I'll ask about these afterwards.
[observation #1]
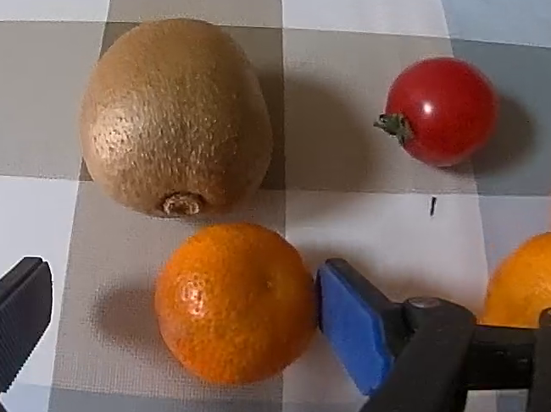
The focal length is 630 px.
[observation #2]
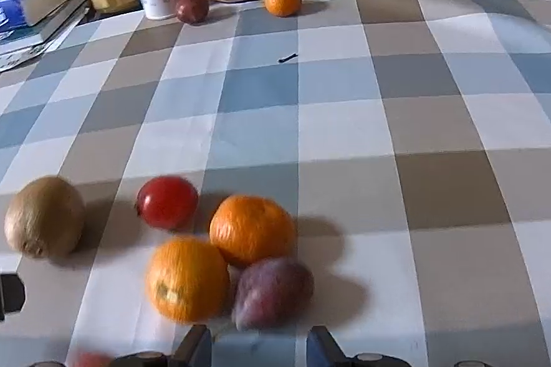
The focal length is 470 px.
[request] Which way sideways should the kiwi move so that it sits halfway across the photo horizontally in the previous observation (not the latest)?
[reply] Right.
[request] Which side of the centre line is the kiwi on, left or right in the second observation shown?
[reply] Left.
